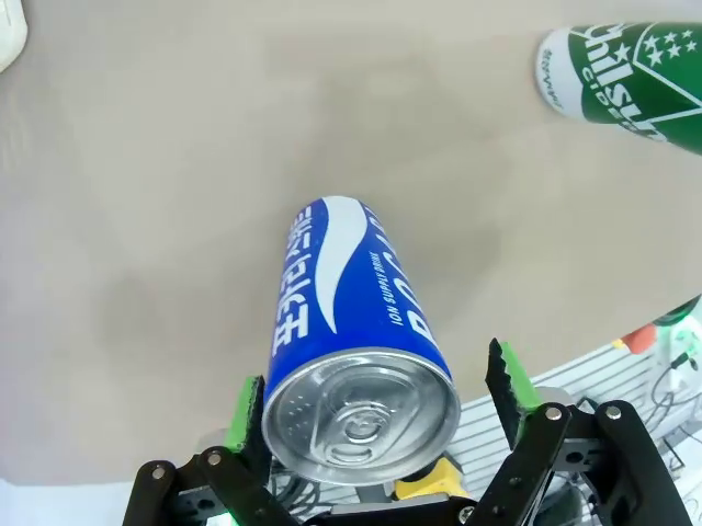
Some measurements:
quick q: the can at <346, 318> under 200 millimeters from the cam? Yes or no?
yes
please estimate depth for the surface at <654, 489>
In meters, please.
0.067 meters
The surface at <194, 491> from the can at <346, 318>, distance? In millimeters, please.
61 millimeters
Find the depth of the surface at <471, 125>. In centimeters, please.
19.3 centimeters
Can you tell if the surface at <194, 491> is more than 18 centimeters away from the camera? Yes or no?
no
